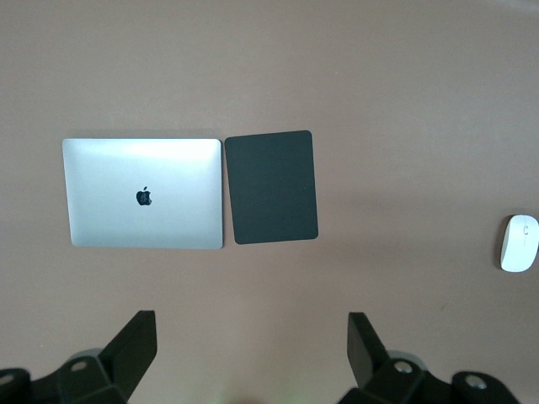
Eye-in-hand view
Operator: A horizontal scan of the image sees the laptop before the white mouse. At which edge, left or right, does the scan finish?
Robot: right
Operator: When the laptop and the white mouse are slid together sideways, which edge of the laptop makes contact, left or right?
Robot: right
